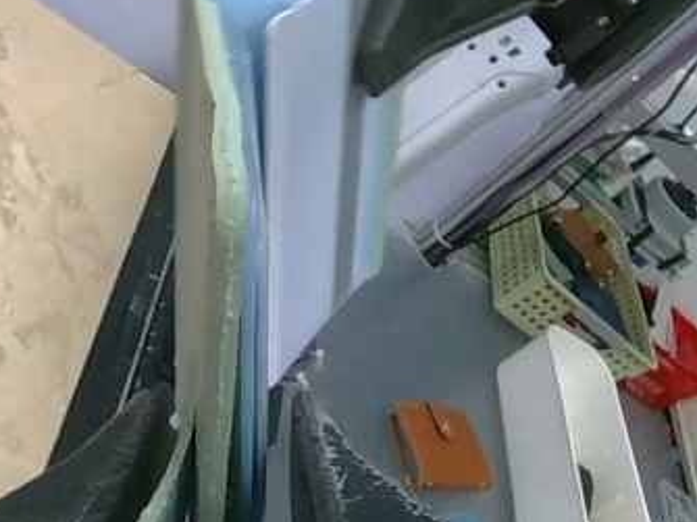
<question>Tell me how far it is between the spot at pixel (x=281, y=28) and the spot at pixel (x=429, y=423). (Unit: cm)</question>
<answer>My estimate is 63.5 cm.</answer>
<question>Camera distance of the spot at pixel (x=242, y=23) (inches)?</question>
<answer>The spot at pixel (x=242, y=23) sits about 5.2 in away.</answer>
